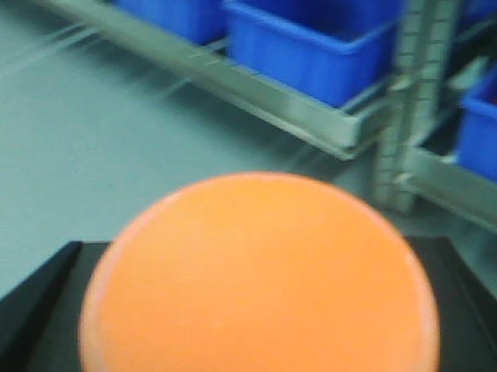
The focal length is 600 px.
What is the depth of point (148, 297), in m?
0.09
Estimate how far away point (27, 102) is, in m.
1.94
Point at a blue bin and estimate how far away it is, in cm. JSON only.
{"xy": [323, 18], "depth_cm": 171.8}
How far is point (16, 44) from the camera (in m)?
2.24
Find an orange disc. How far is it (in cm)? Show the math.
Position in the image: (260, 300)
Endpoints: (85, 299), (433, 299)
Size in pixels = 433 − 85 = 348 px
Actual size ≈ 5.1 cm
Distance = focal length × actual size ÷ size in pixels = 600 × 5.1 ÷ 348 = 8.8 cm
